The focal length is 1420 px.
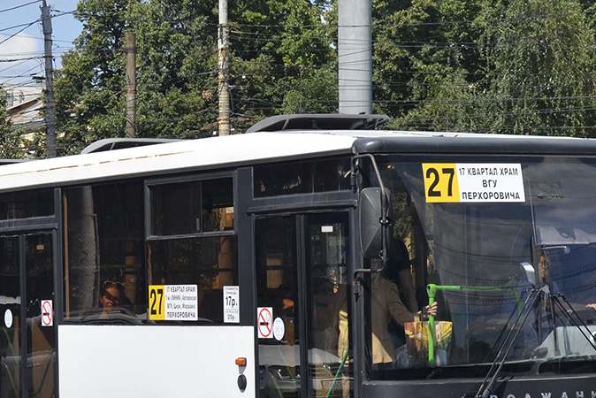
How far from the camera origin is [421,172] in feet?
28.9

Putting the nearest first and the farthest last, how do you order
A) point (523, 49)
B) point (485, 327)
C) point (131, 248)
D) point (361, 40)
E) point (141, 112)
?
point (485, 327)
point (131, 248)
point (361, 40)
point (523, 49)
point (141, 112)

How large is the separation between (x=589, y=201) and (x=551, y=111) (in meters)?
36.1

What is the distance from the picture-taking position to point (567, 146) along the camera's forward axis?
30.5ft

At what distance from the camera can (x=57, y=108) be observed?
59098 millimetres

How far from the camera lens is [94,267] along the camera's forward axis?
11.2 meters

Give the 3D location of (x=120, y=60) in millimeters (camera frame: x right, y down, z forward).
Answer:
(-7302, -5697, 58489)

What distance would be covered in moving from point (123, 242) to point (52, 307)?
117cm

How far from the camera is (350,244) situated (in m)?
8.82

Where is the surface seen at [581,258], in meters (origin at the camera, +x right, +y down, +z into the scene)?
(1.79, 0.38, 9.02)

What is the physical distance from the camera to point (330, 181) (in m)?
9.03

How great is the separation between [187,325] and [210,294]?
0.35 meters

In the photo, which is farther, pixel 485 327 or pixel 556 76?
pixel 556 76

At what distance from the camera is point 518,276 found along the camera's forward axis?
28.8ft

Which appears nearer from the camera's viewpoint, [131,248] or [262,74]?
[131,248]

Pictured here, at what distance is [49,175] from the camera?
11.7 meters

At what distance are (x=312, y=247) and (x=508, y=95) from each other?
35.9m

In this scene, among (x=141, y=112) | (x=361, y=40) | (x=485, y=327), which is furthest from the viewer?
(x=141, y=112)

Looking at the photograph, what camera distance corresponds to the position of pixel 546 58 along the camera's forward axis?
44.1m

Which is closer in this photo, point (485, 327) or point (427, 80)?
point (485, 327)

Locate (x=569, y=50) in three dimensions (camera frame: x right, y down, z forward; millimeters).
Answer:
(8327, -4546, 44196)

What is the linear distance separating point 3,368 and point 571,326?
17.7 ft

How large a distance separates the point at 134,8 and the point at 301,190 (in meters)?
48.8
